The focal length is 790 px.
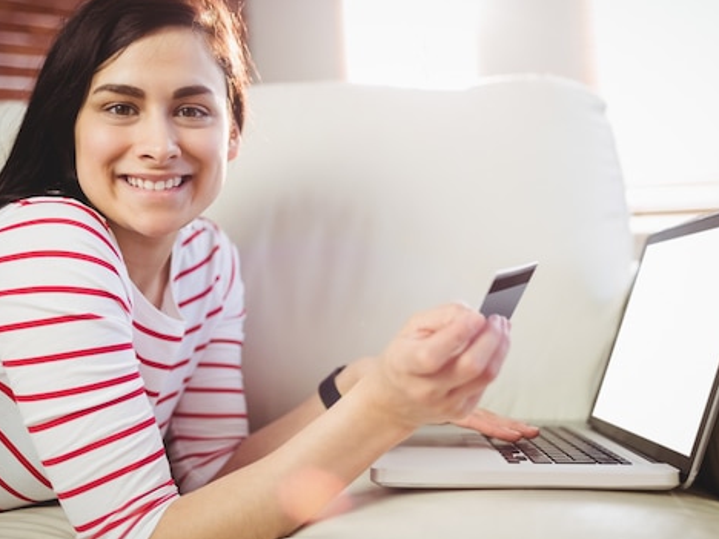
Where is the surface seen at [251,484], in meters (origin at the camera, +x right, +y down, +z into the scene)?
(-0.10, 0.20, 0.73)

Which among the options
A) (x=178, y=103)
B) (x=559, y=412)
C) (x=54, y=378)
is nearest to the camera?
(x=54, y=378)

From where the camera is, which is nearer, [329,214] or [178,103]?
[178,103]

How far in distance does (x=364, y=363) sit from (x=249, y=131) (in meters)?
0.44

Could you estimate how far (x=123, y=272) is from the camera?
2.71 ft

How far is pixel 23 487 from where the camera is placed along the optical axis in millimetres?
936

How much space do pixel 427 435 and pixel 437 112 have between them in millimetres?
494

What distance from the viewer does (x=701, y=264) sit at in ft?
2.99

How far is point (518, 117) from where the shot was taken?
3.98ft

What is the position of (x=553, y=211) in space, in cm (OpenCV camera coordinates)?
(29, -9, 117)

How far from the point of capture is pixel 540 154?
119 centimetres

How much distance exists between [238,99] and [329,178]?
19 centimetres

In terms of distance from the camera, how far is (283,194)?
1222 millimetres

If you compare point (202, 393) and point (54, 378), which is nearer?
point (54, 378)

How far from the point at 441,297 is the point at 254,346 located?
30 cm

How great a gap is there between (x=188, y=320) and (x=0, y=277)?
32cm

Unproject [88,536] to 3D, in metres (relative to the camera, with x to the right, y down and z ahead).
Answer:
(-0.25, 0.24, 0.73)

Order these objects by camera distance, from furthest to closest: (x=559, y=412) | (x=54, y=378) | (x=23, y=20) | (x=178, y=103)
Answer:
(x=23, y=20) > (x=559, y=412) > (x=178, y=103) > (x=54, y=378)

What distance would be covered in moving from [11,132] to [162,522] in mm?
797

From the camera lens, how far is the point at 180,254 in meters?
1.05

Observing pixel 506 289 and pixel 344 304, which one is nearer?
pixel 506 289

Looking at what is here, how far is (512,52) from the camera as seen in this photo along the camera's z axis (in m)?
2.94

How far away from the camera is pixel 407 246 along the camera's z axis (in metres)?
1.18
